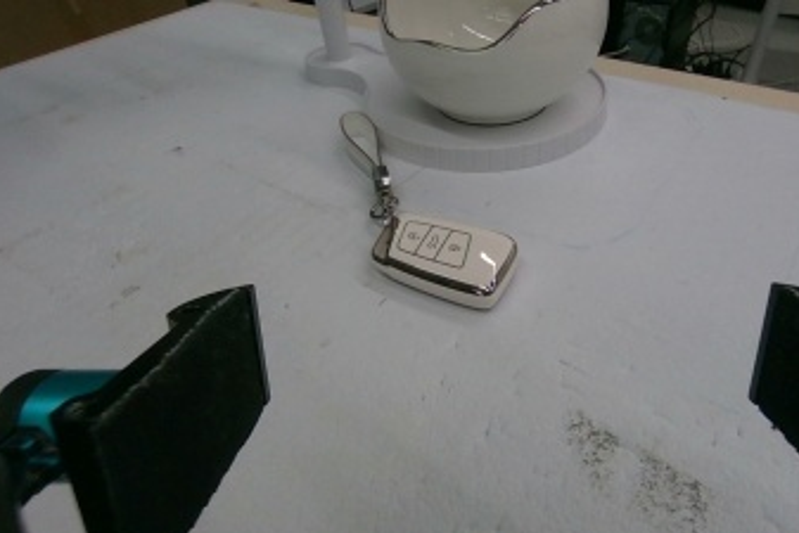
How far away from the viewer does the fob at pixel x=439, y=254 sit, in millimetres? 229 mm
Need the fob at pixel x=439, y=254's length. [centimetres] 6.5 cm
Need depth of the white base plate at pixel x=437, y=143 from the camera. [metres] 0.307 m
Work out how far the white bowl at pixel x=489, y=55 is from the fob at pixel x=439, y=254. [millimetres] 112 mm
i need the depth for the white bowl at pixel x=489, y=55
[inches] 10.3 in
